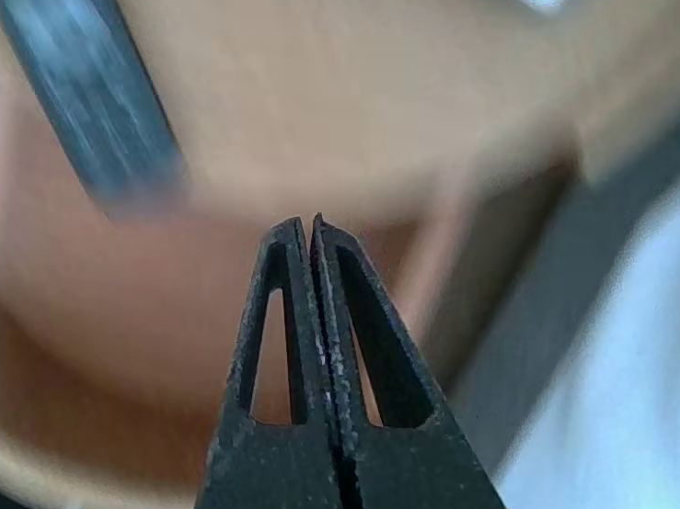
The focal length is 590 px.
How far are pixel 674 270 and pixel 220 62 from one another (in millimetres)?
434

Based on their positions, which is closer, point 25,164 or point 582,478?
point 25,164

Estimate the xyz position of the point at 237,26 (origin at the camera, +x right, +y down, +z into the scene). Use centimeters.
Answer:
(-4.7, -10.3, 26.3)

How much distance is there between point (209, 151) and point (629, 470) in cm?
40.6

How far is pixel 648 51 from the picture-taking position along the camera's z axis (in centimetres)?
27.3

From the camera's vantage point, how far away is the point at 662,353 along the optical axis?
0.509 m

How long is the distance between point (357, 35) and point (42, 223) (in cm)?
23.7

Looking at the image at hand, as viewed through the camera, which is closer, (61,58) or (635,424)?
(61,58)

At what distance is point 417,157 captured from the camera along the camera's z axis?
287 mm

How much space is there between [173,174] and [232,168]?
1.12 inches

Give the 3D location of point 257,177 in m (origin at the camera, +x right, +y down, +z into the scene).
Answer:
(-0.041, -0.037, 0.284)

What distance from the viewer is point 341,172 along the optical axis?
28.7 cm

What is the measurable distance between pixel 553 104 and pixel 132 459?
0.310 m

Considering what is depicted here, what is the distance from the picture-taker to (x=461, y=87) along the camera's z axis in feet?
0.914

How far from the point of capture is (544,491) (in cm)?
56.9

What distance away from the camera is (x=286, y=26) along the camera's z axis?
26.5 centimetres

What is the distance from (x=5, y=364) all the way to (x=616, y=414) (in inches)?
18.65

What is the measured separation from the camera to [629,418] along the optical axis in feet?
1.679

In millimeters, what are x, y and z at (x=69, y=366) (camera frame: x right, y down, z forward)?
(-191, 79, 394)

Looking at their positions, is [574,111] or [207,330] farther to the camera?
[207,330]

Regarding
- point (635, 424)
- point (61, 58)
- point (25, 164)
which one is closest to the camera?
point (61, 58)

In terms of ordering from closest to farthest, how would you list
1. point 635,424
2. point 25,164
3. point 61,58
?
1. point 61,58
2. point 25,164
3. point 635,424

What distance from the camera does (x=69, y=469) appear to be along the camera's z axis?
1.103 feet
